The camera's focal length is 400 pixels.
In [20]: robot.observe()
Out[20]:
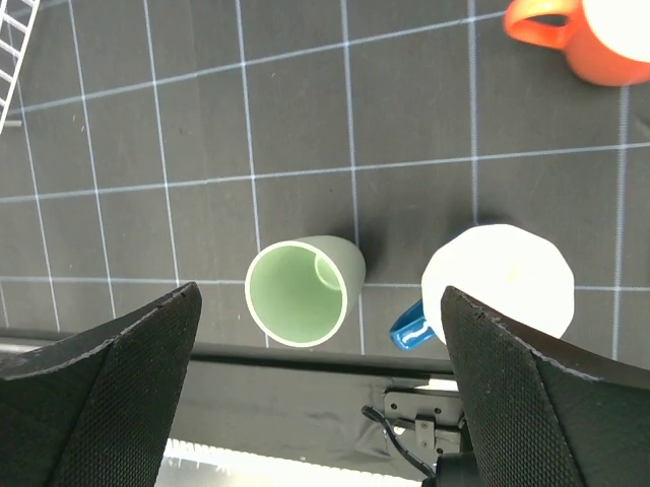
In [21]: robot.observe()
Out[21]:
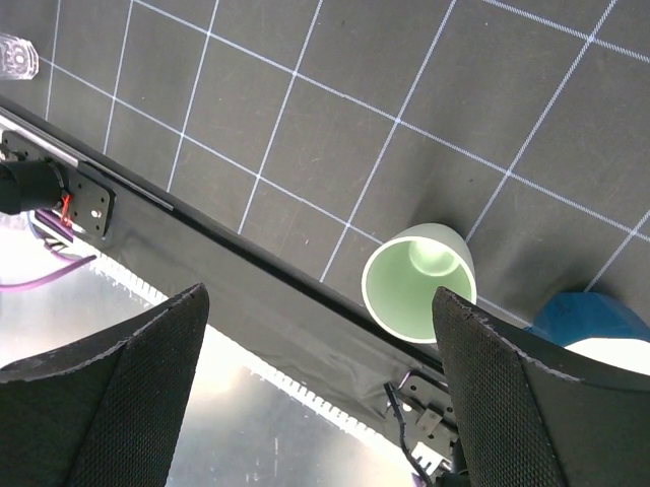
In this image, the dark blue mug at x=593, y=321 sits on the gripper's right.
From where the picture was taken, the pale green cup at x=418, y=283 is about 0.358 meters away.
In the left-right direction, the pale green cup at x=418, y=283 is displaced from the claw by 0.085 meters to the right.
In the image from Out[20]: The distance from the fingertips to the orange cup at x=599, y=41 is 0.199 meters.
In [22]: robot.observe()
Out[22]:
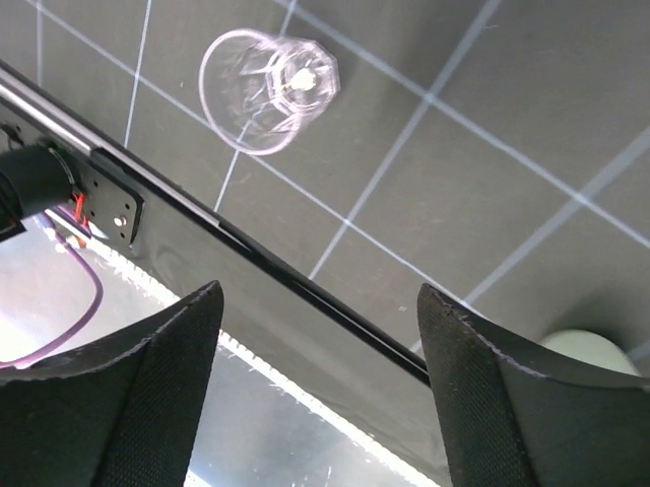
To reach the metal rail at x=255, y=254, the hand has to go left.
